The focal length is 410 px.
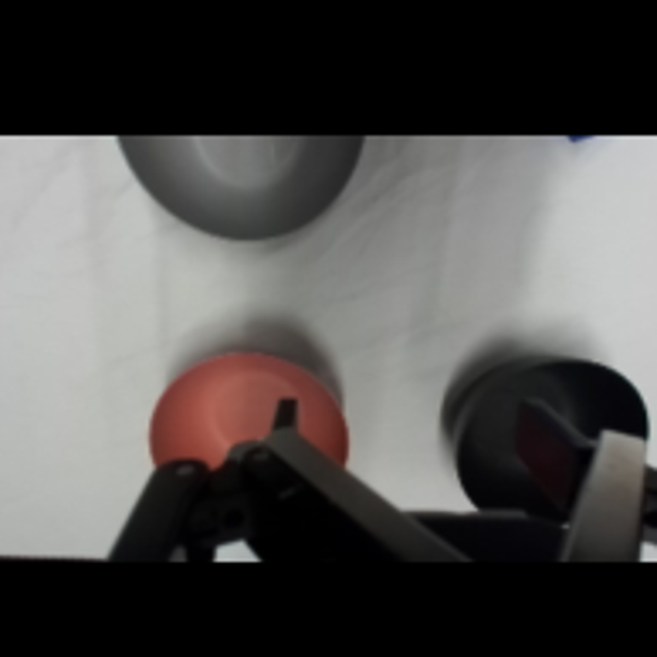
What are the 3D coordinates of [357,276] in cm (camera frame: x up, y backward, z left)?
(4.8, -38.1, -2.6)

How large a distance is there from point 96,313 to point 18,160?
134 millimetres

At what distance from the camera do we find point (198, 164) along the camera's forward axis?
0.34m

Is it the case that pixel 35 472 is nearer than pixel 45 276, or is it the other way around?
pixel 45 276

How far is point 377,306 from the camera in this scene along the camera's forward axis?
0.39m

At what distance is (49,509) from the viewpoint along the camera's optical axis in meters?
0.43

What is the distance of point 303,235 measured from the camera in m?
0.37

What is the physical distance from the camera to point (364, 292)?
386 mm

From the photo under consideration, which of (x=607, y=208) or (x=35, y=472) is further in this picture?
(x=35, y=472)

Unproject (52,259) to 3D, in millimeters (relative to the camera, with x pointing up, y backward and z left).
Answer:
(61, -364, 243)

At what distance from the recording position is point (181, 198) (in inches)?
12.52

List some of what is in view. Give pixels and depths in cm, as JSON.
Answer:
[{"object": "pink bowl", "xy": [252, 418], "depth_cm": 40.9}]

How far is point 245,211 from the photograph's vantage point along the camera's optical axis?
1.114 ft

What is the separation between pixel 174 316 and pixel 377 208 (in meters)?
0.21

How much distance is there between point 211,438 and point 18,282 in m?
0.22

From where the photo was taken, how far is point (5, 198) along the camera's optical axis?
35.0 cm

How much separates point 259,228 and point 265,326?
103 mm

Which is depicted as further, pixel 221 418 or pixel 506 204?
pixel 221 418
